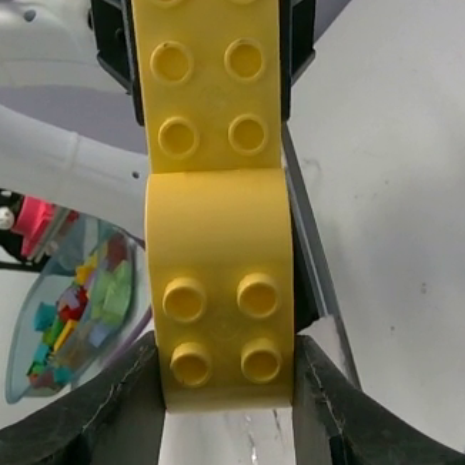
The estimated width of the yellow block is 1.2 inches.
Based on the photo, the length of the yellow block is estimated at 2.2 inches.
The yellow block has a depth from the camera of 4.8 inches.
